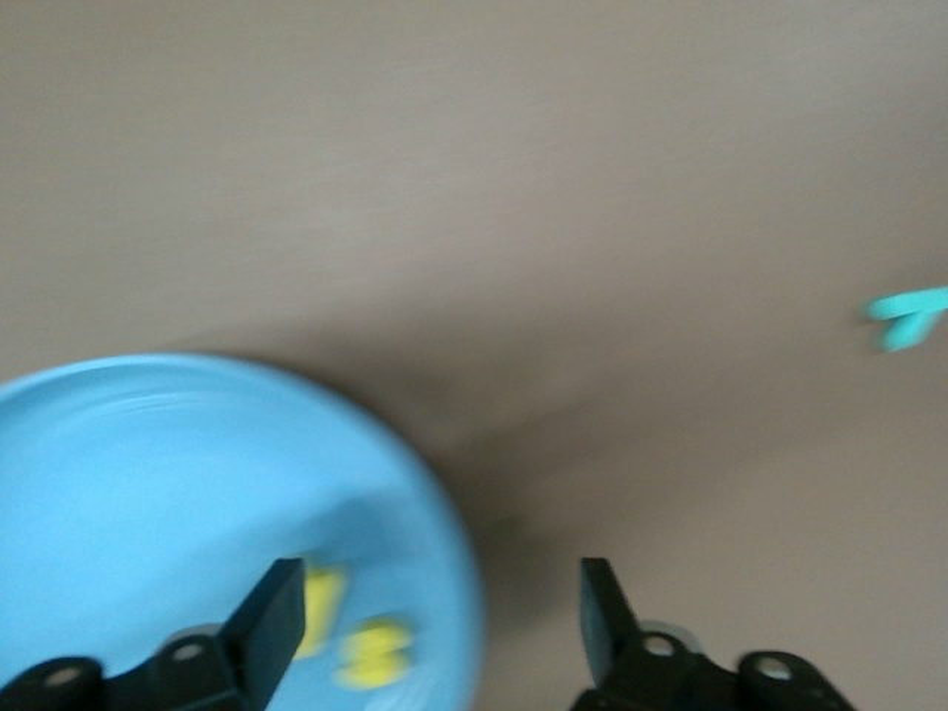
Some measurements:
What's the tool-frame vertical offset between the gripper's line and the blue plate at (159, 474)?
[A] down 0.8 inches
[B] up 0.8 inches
B
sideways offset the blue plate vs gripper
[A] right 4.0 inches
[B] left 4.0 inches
B
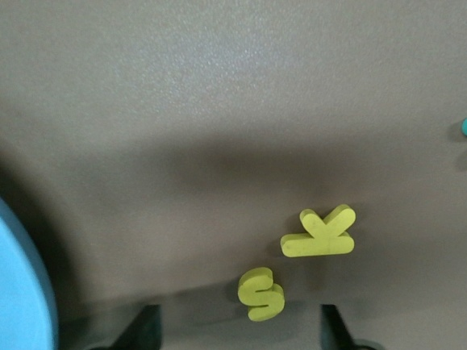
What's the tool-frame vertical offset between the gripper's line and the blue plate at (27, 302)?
Up 0.8 inches.
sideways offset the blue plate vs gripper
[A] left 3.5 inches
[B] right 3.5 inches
A
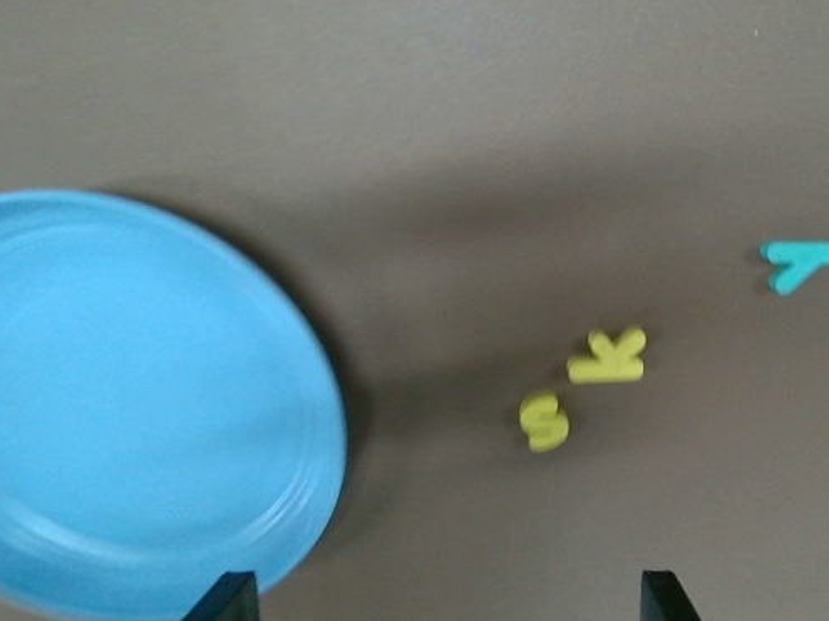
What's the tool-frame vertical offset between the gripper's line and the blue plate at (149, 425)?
Up 0.5 inches.
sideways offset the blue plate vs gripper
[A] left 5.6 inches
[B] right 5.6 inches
A
